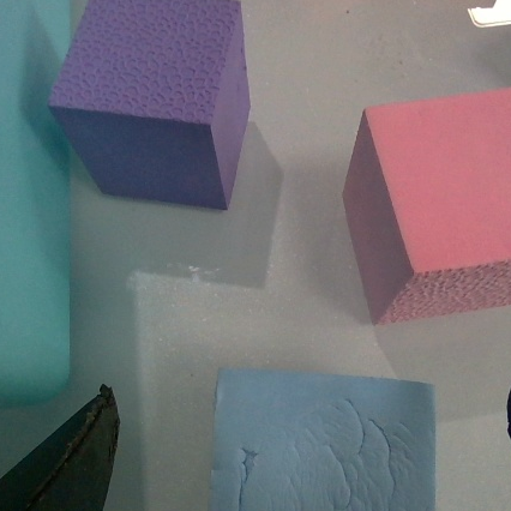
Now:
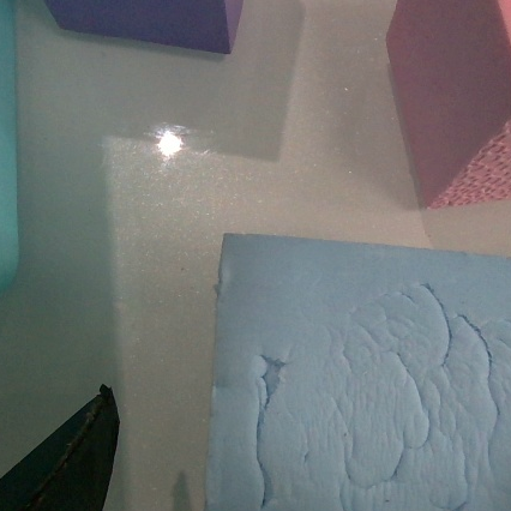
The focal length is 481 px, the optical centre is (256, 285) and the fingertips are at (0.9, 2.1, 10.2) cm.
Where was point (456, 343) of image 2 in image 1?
[367, 438]
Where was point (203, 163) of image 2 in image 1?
[207, 291]
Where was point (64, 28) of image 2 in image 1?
[104, 192]
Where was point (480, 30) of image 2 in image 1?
[388, 219]
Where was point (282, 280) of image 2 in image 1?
[255, 398]
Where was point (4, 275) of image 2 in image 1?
[59, 384]
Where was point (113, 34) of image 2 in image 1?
[141, 196]
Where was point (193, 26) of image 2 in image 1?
[198, 191]
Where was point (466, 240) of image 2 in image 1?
[405, 347]
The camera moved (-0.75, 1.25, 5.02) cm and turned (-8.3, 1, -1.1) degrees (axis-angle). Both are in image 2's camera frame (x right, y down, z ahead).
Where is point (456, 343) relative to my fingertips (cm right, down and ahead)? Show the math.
Same point in image 1: (367, 438)
Lens distortion: small
With the camera's turn undone = (367, 438) rotated by (8.3, -1, 1.1) degrees = (352, 366)
Disparity in x = 352 - 456 = -104 px
Pixels from centre = 352 - 256 = 96 px
Depth = (focal length · move right - pixels from centre · move ahead) / disparity = (481 · (-0.75) - 96 · 5.02) / (-104) = (-360.75 - 481.92) / (-104) = -842.67 / (-104) = 8.1 cm
Right of the camera = (x - centre x) · depth / focal length = (456 - 256) · 8.1 / 481 = 3.4 cm
Down from the camera = (y - centre y) · depth / focal length = (343 - 285) · 8.1 / 481 = 1.0 cm
From the fingertips = (right, down, depth) - fingertips = (3.4, 1.0, 8.1) - (0.9, 2.1, 10.2) = (2.5, -1.1, -2.1) cm
Between the fingers? no
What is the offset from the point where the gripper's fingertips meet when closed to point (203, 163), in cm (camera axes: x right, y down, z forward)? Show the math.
Same point in image 1: (207, 291)
Lens distortion: small
With the camera's turn undone = (207, 291) rotated by (8.3, -1, 1.1) degrees = (199, 220)
Disparity in y = 220 - 163 = 57 px
Pixels from centre = 220 - 285 = -65 px
Depth = (focal length · move down - pixels from centre · move ahead) / disparity = (481 · 1.25 - (-65) · 5.02) / 57 = (601.25 - (-326.3)) / 57 = 927.55 / 57 = 16.3 cm
Right of the camera = (x - centre x) · depth / focal length = (203 - 256) · 16.3 / 481 = -1.8 cm
Down from the camera = (y - centre y) · depth / focal length = (163 - 285) · 16.3 / 481 = -4.1 cm
From the fingertips = (right, down, depth) - fingertips = (-1.8, -4.1, 16.3) - (0.9, 2.1, 10.2) = (-2.7, -6.2, 6.1) cm
Between the fingers? no
